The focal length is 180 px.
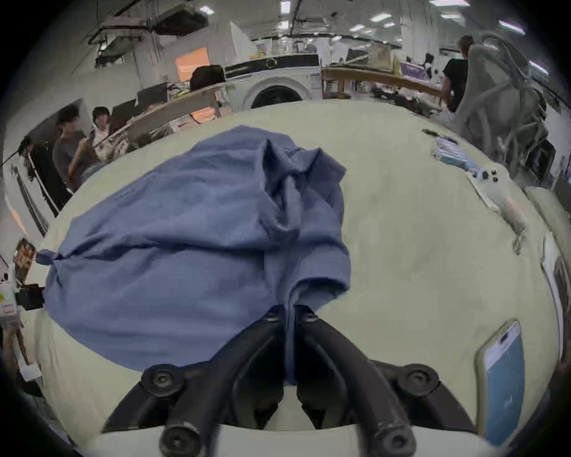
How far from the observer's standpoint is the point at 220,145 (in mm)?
241

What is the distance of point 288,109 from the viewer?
573mm

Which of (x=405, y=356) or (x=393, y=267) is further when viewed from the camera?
(x=393, y=267)

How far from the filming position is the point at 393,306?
106mm

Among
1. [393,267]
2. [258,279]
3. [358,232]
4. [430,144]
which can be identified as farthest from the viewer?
[430,144]

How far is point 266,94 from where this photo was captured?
36.31 inches

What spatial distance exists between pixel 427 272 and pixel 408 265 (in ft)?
0.064

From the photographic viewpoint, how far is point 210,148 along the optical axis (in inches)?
9.74

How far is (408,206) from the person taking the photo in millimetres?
167

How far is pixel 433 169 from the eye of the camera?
213mm

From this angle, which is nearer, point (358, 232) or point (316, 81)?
point (358, 232)

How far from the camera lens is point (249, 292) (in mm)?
173

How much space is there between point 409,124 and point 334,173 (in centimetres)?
40.8

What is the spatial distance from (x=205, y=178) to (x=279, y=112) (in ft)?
1.451

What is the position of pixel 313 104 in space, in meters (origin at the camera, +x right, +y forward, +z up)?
(0.115, 0.623, 0.524)

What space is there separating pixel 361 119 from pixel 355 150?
0.247 meters

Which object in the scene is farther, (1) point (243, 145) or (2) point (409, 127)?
(2) point (409, 127)

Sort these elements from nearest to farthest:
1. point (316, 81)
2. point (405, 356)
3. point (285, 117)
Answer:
point (405, 356) → point (285, 117) → point (316, 81)

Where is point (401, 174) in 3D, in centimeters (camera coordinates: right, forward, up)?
(16.4, 20.9, 7.7)

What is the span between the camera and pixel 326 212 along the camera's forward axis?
0.689ft

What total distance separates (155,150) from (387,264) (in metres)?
0.818

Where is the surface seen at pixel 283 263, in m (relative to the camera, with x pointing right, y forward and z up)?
(-0.002, 0.184, -0.037)

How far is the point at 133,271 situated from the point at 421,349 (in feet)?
1.089
